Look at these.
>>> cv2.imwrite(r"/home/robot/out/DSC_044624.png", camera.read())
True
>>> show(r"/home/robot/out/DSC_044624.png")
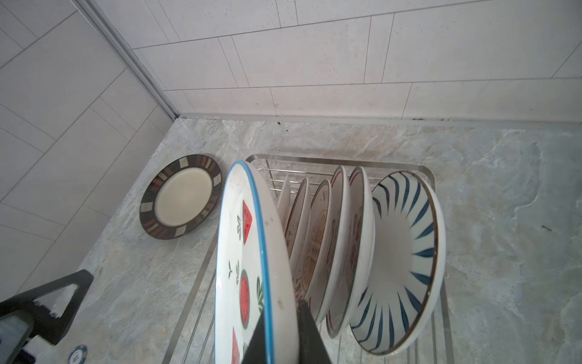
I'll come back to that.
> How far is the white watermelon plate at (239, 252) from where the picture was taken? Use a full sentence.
The camera sees the white watermelon plate at (239, 252) at a depth of 18.2 cm.
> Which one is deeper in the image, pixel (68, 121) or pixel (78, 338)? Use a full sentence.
Comparing pixel (78, 338) with pixel (68, 121), the object at greater depth is pixel (68, 121).
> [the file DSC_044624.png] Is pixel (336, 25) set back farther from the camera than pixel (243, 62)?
no
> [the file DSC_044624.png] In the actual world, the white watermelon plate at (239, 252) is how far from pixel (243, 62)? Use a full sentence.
distance from the white watermelon plate at (239, 252) to pixel (243, 62) is roughly 47.3 cm
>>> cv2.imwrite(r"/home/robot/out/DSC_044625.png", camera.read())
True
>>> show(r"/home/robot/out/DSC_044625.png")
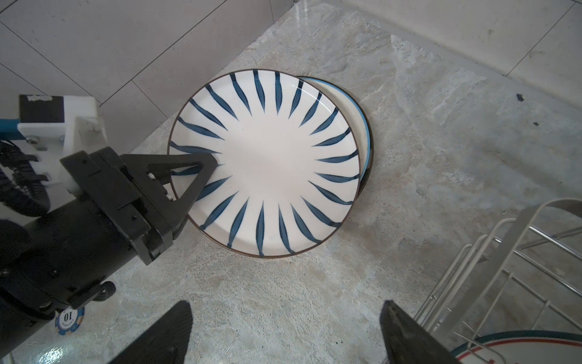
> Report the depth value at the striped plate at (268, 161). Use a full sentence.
From the lens, the striped plate at (268, 161) is about 24.4 cm away.
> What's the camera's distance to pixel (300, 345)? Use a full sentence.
From the viewpoint of this photo, pixel (300, 345) is 22.3 cm away.
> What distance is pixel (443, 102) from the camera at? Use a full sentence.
The distance between the lens and pixel (443, 102) is 28.0 cm.
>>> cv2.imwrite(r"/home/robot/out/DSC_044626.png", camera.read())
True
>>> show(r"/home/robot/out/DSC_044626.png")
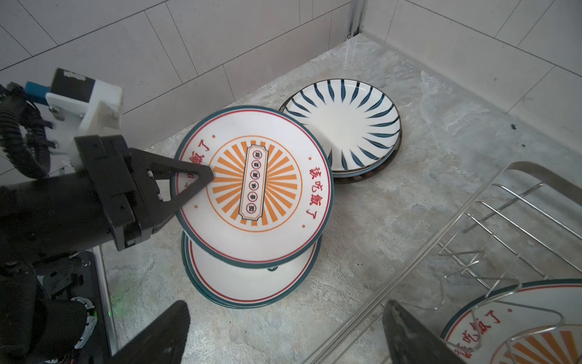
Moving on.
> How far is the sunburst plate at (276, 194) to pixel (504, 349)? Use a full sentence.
The distance of the sunburst plate at (276, 194) from pixel (504, 349) is about 27.9 cm.
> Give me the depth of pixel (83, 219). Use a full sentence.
The camera sees pixel (83, 219) at a depth of 15.3 cm.
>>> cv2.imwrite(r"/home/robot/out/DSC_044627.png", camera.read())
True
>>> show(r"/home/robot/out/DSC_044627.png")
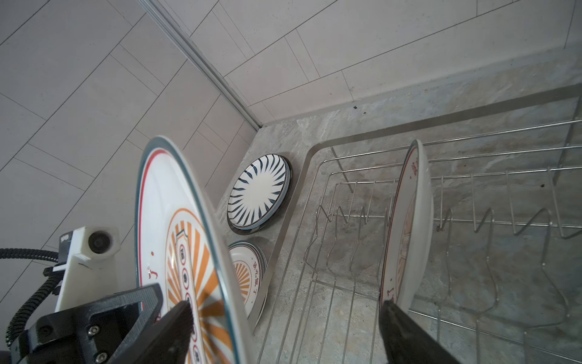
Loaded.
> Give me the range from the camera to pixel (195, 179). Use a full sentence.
The depth of pixel (195, 179) is 7.7 cm.
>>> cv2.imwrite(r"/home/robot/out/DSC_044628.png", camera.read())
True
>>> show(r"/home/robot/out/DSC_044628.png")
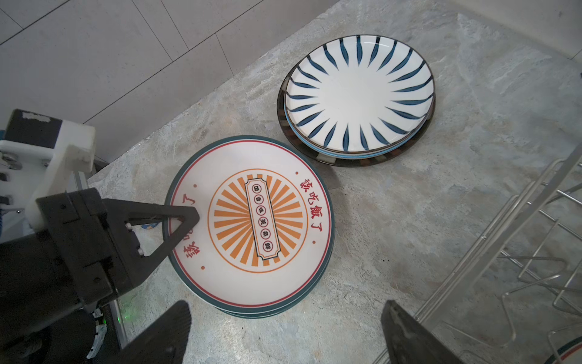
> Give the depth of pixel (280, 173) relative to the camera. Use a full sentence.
In camera coordinates, pixel (280, 173) has a depth of 26.2 cm.
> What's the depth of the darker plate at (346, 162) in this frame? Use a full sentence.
In this image, the depth of the darker plate at (346, 162) is roughly 27.7 cm.
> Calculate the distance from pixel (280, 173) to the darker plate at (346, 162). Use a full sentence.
Measured point to point, pixel (280, 173) and the darker plate at (346, 162) are 9.2 cm apart.
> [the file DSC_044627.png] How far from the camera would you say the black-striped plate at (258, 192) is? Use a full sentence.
The range from the camera to the black-striped plate at (258, 192) is 53.4 cm.
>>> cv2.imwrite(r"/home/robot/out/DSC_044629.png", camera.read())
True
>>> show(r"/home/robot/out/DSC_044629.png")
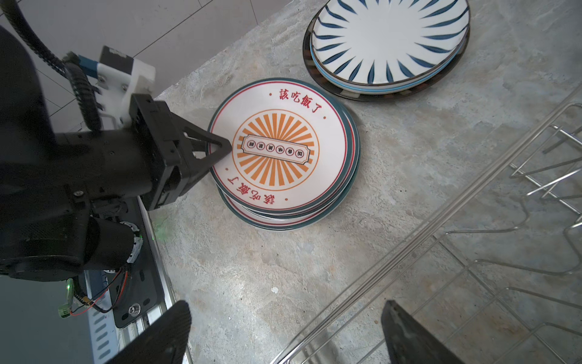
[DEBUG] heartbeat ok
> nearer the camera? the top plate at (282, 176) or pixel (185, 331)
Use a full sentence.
Of the top plate at (282, 176) and pixel (185, 331), nearest the camera position is pixel (185, 331).
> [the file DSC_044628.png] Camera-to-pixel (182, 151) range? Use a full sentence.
The camera is separated from pixel (182, 151) by 37.2 cm.
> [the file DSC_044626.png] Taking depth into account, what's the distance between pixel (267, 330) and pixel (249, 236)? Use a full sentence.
As the crow flies, pixel (267, 330) to pixel (249, 236) is 12.4 cm.
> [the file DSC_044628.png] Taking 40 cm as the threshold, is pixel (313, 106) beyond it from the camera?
no
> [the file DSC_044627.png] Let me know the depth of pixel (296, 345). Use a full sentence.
Pixel (296, 345) lies at roughly 31.5 cm from the camera.
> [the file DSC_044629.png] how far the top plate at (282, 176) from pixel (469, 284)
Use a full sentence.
As the crow flies, the top plate at (282, 176) to pixel (469, 284) is 23.2 cm.
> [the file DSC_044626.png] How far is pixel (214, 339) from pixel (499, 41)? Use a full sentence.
The distance from pixel (214, 339) to pixel (499, 41) is 62.7 cm.
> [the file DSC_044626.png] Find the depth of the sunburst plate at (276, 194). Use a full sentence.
The distance from the camera to the sunburst plate at (276, 194) is 25.6 cm.
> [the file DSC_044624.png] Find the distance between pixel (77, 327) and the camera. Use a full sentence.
Measured from the camera, pixel (77, 327) is 43.1 cm away.
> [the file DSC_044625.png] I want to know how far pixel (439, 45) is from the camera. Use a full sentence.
The distance between the lens and pixel (439, 45) is 31.1 cm.
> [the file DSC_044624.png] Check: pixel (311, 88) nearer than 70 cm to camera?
yes
